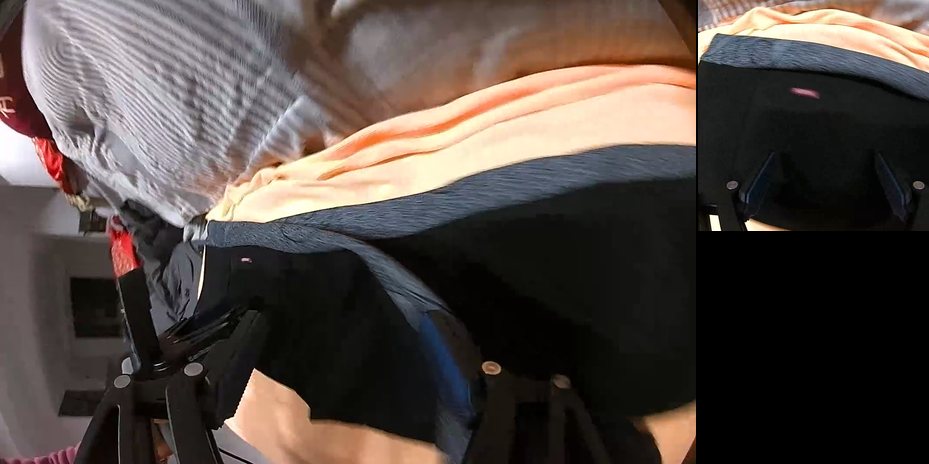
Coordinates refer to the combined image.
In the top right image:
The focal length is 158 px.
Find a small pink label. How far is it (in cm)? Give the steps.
Location: (805, 92)
Opposite edges: (790, 90), (819, 95)
Span in pixels = √((819 - 790)² + (95 - 90)²) = 29 px
Real span ≈ 2.8 cm
Depth = focal length · real span / span in pixels = 158 · 2.8 / 29 = 15.3 cm
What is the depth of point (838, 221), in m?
0.107
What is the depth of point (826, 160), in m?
0.127
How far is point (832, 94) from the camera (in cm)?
14.9
